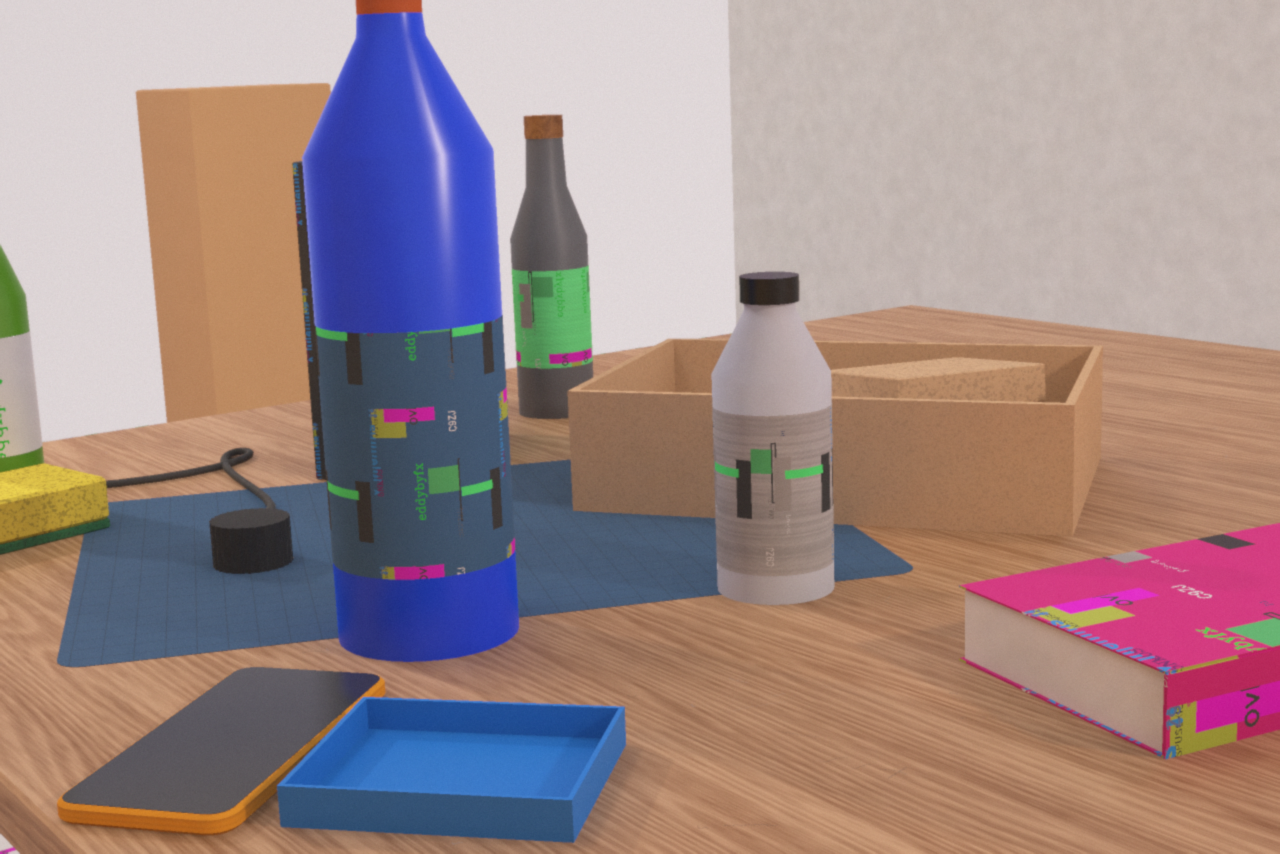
1. Please tell me the depth of the phone near (218, 753) as seen from the camera.
[a] 16.0 in
[b] 27.4 in
b
2. Distance from the tray near (457, 763) to the bottle near (410, 352)?
[a] 1.9 in
[b] 3.8 in
[c] 15.4 in
[d] 7.7 in
d
3. Let me know the depth of the surface at (1257, 558).
[a] 31.9 in
[b] 3.5 in
[c] 15.3 in
[d] 7.4 in
a
